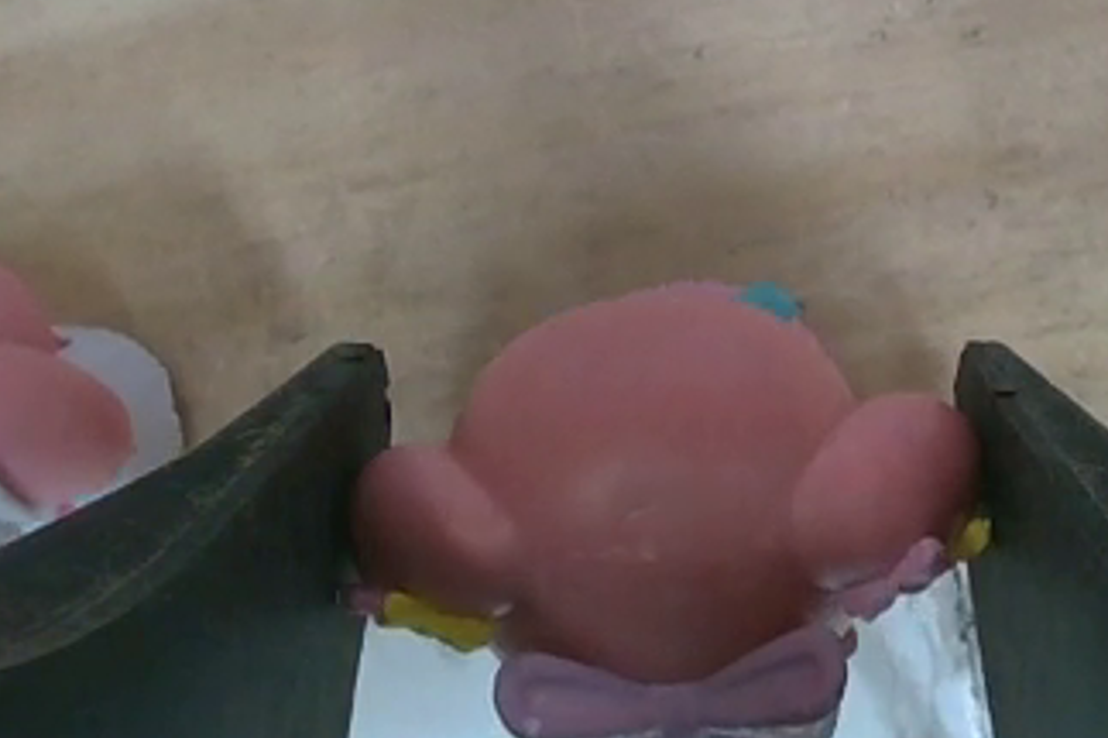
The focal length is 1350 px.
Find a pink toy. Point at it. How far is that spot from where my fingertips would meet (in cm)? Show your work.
Where the fingertips would meet: pixel (674, 378), depth ≈ 14.9 cm
Pink toy: pixel (663, 509), depth ≈ 11.5 cm
Forward = object depth - fingertip depth = 11.5 - 14.9 = -3.4 cm
Right of the fingertips ≈ 0.0 cm
Down from the fingertips ≈ 0.7 cm
Distance = sqrt(forward^2 + right^2 + down^2) = sqrt((-3.4)^2 + 0.0^2 + 0.7^2) = 3.5 cm
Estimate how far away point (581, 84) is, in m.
0.194
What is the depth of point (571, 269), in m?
0.183
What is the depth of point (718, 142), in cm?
18.7
